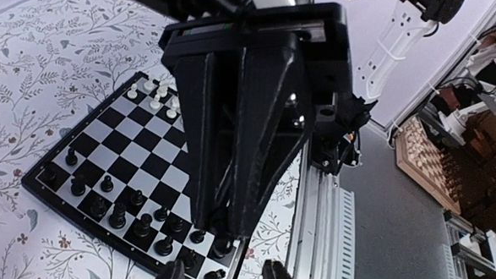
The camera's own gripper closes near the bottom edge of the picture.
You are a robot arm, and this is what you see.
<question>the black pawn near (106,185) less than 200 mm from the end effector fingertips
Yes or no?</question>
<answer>No</answer>
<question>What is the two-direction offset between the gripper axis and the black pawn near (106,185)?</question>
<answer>141 mm to the left, then 113 mm down</answer>
